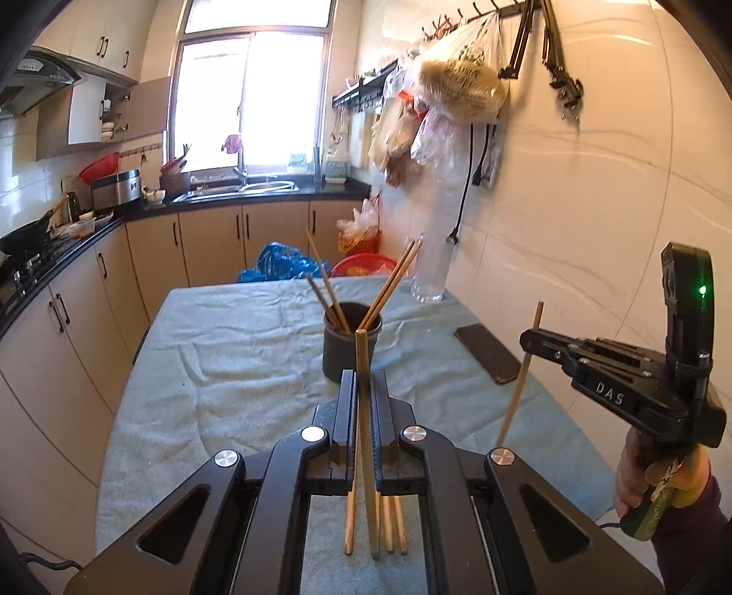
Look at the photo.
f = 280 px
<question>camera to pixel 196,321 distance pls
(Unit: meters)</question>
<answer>Looking through the camera, pixel 196,321 is about 0.495 m away.</answer>
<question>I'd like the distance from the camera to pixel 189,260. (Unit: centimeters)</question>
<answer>Pixel 189,260 lies at roughly 135.8 cm from the camera.</answer>
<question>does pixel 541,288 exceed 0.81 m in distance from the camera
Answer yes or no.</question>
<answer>No.</answer>
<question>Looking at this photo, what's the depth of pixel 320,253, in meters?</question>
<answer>Relative to the camera, pixel 320,253 sits at a depth of 1.614 m.</answer>
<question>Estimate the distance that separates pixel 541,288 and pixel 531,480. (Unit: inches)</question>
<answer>Pixel 531,480 lies at a distance from pixel 541,288 of about 25.1 in.</answer>
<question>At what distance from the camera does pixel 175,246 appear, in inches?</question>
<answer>The depth of pixel 175,246 is 50.7 in.</answer>
